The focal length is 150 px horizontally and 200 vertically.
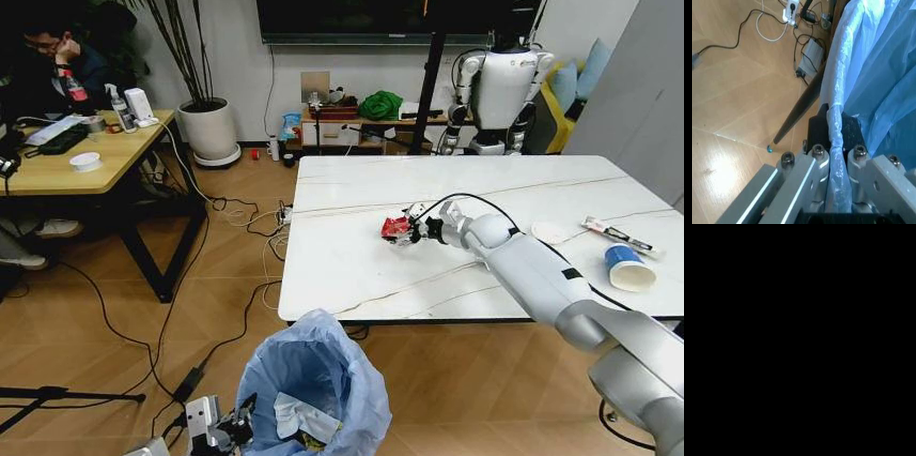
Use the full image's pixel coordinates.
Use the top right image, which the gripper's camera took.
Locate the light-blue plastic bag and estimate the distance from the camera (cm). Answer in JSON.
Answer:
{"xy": [893, 79], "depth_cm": 20.3}

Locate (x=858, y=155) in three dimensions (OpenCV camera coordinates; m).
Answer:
(0.033, 0.019, 0.088)

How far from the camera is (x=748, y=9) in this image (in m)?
1.087

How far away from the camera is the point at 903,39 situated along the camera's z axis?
0.569ft

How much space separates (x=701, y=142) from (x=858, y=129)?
83.6 centimetres

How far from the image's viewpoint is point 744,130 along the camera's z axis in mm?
844

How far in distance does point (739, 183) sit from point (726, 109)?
296mm

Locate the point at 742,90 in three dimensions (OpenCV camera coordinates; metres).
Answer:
(-0.348, -0.091, 0.905)

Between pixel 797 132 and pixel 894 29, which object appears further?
pixel 797 132

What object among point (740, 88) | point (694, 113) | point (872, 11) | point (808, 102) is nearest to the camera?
point (872, 11)

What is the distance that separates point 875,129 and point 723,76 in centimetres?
87.0

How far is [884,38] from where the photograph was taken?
173 mm

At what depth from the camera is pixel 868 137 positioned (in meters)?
0.252

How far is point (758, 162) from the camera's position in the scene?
822 millimetres

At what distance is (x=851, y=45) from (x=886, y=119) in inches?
6.22

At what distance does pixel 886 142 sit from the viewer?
25.3 cm

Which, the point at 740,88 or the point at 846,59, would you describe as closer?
the point at 846,59

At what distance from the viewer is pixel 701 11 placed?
0.948 m
